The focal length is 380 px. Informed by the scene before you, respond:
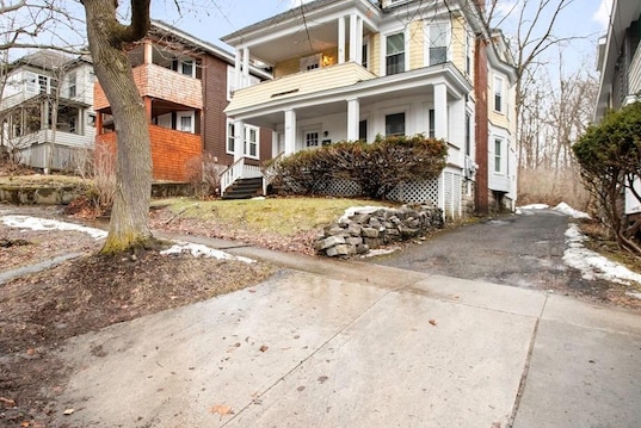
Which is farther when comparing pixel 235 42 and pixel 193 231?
pixel 235 42

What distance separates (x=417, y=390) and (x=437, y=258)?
473cm

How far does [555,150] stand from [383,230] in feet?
103

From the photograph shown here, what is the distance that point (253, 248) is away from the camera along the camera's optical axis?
7.31 meters

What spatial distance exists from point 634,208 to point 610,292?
210 inches

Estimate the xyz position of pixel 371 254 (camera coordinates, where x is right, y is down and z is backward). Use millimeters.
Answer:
(984, 778, -7302)

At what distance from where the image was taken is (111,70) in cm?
556

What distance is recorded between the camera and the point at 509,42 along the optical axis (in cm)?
2166

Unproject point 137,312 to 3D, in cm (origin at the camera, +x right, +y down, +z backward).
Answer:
(-203, 110, -427)

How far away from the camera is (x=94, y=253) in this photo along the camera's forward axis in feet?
18.7

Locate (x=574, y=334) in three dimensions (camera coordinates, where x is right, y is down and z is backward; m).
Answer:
(2.36, 1.12, -3.51)

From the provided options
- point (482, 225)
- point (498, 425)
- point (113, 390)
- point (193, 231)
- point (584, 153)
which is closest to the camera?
point (498, 425)

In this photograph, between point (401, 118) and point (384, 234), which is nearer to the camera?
point (384, 234)

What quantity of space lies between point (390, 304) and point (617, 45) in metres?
13.7

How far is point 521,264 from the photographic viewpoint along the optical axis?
6583mm

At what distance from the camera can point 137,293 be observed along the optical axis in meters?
4.68

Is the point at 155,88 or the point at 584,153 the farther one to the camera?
the point at 155,88

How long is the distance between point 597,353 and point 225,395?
3.01 metres

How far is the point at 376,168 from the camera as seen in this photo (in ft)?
36.6

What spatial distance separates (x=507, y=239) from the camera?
362 inches

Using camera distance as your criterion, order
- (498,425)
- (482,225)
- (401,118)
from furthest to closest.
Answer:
1. (401,118)
2. (482,225)
3. (498,425)

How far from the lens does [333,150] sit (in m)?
11.7

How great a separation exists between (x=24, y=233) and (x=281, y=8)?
7231 mm
